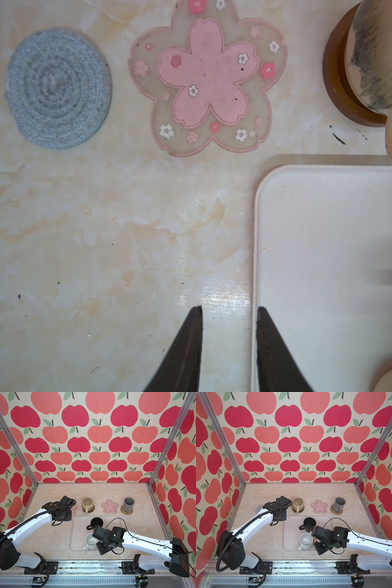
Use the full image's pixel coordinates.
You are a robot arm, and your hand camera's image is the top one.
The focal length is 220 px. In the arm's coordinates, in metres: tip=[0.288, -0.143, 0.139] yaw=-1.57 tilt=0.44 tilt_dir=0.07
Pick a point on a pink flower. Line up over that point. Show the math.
Pink flower: pixel (208, 78)
Going straight down, the gripper lands at: (230, 241)
Error right in the picture ≈ -0.021 m
Error up in the picture ≈ 0.152 m
Picture right, in the arm's axes = (cos(yaw), sin(yaw)) = (cos(-1.57), sin(-1.57)) = (0.001, -1.000)
Picture up, in the arm's axes = (-sin(yaw), cos(yaw)) = (1.000, 0.001)
Move = error right · picture right + error up · picture up = -0.021 · (0.001, -1.000) + 0.152 · (1.000, 0.001) = (0.152, 0.021) m
New position = tip + move = (0.288, -0.143) + (0.152, 0.021) = (0.440, -0.122) m
Length of the move = √(0.152² + 0.021²) = 0.153 m
Lined up before the move (within 0.02 m)? 0.153 ≥ 0.02, so no
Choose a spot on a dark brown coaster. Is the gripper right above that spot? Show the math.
Dark brown coaster: pixel (335, 78)
Going straight down, the gripper lands at: (230, 241)
Error right in the picture ≈ 0.099 m
Error up in the picture ≈ 0.146 m
Picture right, in the arm's axes = (cos(yaw), sin(yaw)) = (cos(-1.57), sin(-1.57)) = (0.001, -1.000)
Picture up, in the arm's axes = (-sin(yaw), cos(yaw)) = (1.000, 0.001)
Move = error right · picture right + error up · picture up = 0.099 · (0.001, -1.000) + 0.146 · (1.000, 0.001) = (0.146, -0.099) m
New position = tip + move = (0.288, -0.143) + (0.146, -0.099) = (0.434, -0.242) m
Length of the move = √(0.146² + (-0.099)²) = 0.176 m
Lined up (within 0.02 m)? 0.176 ≥ 0.02, so no
